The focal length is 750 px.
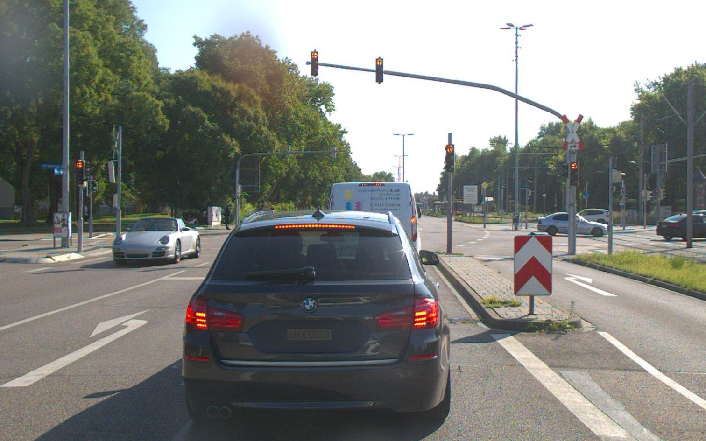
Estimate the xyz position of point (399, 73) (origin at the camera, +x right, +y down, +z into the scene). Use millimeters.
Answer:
(1654, -4990, 26757)

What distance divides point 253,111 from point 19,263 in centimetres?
3921

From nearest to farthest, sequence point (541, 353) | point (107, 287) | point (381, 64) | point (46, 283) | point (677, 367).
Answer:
point (677, 367)
point (541, 353)
point (107, 287)
point (46, 283)
point (381, 64)

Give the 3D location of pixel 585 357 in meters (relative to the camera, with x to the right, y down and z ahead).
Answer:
(2.42, 1.36, 7.75)

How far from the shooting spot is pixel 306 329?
4.45 meters

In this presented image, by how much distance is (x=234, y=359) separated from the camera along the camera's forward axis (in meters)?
4.57

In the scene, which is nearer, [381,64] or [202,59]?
[381,64]

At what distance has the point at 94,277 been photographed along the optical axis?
17.9m

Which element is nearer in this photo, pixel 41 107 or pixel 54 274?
pixel 54 274

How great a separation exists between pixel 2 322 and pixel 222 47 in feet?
196

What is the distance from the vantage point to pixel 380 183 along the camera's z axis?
14.8 meters

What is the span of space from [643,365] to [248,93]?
55075 millimetres

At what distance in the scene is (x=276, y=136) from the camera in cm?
6538

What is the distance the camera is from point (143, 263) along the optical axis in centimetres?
2195

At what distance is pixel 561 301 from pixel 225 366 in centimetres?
855

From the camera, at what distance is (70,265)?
2165 cm

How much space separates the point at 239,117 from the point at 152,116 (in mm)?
7192

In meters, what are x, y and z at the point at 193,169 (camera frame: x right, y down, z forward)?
(-12.03, -3.68, 57.53)

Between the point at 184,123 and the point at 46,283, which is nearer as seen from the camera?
the point at 46,283

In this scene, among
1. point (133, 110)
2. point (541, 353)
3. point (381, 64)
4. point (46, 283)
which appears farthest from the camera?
point (133, 110)

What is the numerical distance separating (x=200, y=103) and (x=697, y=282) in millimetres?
47712

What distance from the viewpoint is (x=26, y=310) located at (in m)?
12.0

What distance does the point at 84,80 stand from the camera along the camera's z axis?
48.4 m
